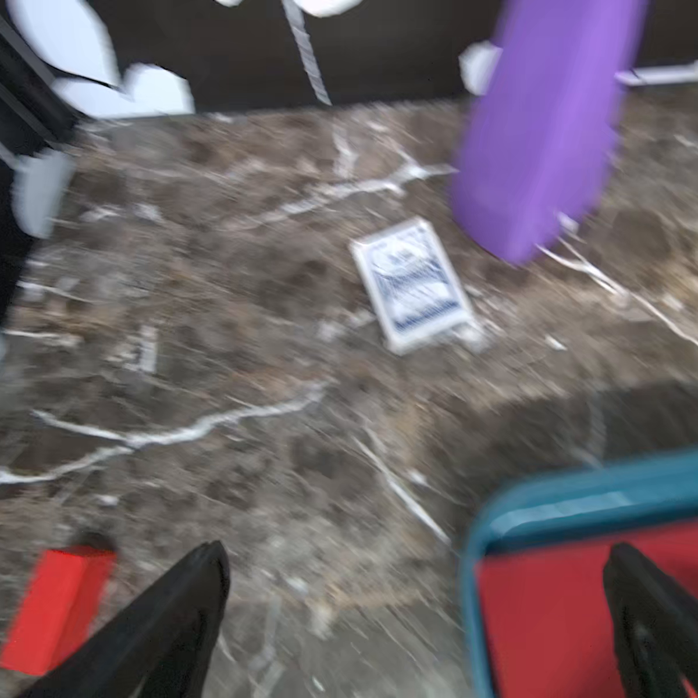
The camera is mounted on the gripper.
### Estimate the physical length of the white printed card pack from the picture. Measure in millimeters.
99 millimetres

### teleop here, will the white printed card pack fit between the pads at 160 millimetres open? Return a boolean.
true

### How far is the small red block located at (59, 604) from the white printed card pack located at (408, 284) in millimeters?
293 millimetres

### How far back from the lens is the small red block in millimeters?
234 millimetres

